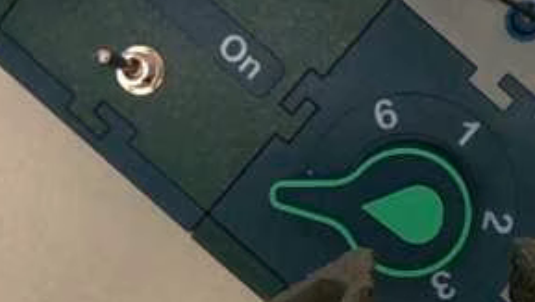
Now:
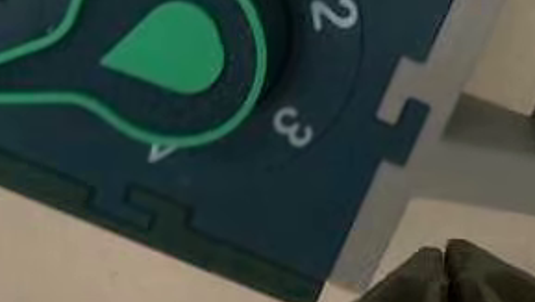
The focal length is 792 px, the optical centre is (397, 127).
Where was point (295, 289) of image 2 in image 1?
out of view
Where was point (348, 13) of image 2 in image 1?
[506, 225]
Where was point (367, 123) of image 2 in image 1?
[488, 297]
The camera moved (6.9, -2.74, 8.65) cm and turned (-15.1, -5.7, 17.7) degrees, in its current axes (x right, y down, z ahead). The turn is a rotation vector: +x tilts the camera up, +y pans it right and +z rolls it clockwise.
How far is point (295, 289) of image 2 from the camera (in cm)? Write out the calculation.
Match in image 1: out of view, so can't triangulate
Depth by eye ≈ 20.0 cm
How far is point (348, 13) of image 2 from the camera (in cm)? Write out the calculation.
Match in image 1: (506, 225)
Lens distortion: small
Without the rotation = (506, 225) rotated by (15.1, 5.7, -17.7) degrees = (581, -33)
Parallax in x = 581 - 348 = 233 px
Pixels from centre = 581 - 397 = 184 px
Depth = (focal length * move right - pixels from centre * move ahead) / parallax = (792 * 6.9 - 184 * 8.65) / 233 = (5464.8 - 1591.6) / 233 = 3873.2 / 233 = 16.6 cm
